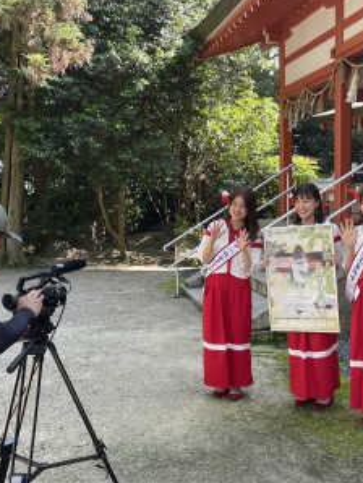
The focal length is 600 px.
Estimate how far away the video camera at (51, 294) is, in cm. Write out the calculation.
Opposite edges: (84, 259), (30, 338)
Physical span: about 34.2 cm
Span in pixels = sqrt((84 - 30)^2 + (338 - 259)^2) = 96 px
Distance = focal length * physical span / span in pixels = 600 * 34.2 / 96 = 213.8 cm
